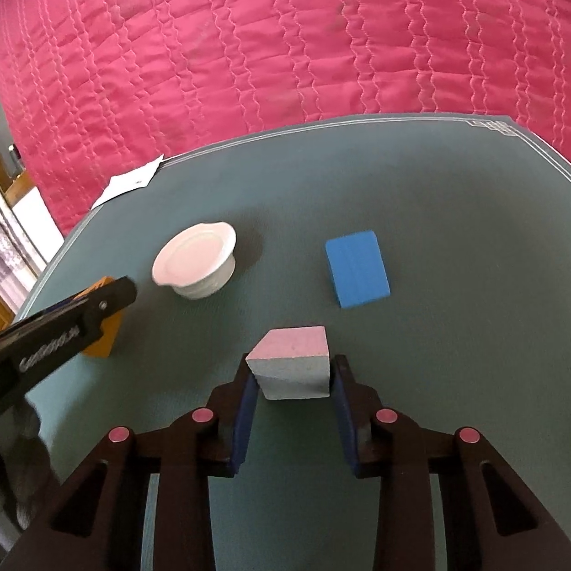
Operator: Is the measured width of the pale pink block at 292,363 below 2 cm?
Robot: No
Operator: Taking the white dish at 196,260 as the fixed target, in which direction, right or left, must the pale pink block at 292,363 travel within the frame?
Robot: Left
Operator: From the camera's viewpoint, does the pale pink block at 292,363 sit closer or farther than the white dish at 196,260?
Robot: Closer
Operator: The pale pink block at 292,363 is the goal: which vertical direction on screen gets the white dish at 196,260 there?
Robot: Down
